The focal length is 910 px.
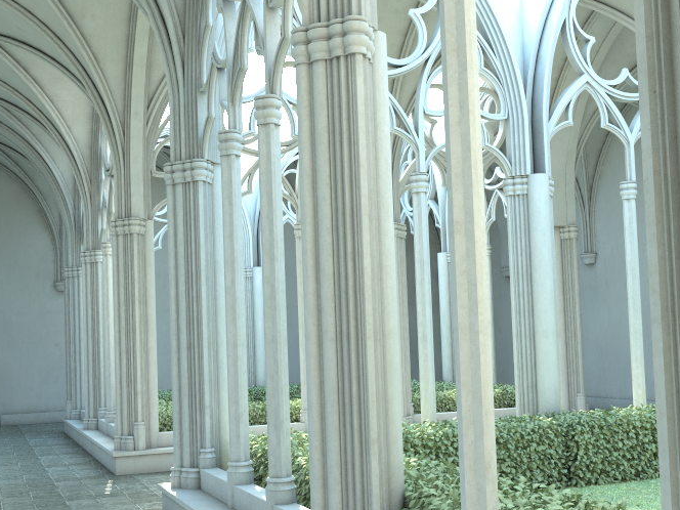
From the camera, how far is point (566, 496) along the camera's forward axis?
5.49 meters

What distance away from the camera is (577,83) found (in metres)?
12.7

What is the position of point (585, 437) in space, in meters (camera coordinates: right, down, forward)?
(2.98, 2.22, 10.94)

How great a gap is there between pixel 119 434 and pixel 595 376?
13727mm

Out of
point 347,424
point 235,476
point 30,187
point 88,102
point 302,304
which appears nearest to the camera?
point 347,424

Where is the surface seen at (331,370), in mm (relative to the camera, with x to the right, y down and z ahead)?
(-58, 764, 5986)

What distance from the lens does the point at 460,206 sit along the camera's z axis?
15.4 feet

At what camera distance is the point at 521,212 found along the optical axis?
12.2m

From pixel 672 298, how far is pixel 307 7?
412cm

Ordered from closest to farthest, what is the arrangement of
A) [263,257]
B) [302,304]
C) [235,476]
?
1. [263,257]
2. [235,476]
3. [302,304]

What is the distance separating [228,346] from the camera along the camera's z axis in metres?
8.88

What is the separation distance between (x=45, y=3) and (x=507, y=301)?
17430 mm

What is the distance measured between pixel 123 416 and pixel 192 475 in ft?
15.7

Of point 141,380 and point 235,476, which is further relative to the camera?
point 141,380

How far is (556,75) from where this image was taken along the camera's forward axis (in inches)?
681

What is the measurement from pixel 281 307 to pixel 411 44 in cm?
917

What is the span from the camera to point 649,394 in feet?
71.1

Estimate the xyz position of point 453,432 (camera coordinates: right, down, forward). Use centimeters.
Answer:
(130, 204, 1033)

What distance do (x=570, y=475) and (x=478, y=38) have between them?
19.0ft

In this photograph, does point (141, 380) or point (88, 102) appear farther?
point (88, 102)

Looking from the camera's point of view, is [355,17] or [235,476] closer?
[355,17]

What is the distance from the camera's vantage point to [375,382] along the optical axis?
5.90 meters

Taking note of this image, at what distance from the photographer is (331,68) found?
6189 millimetres
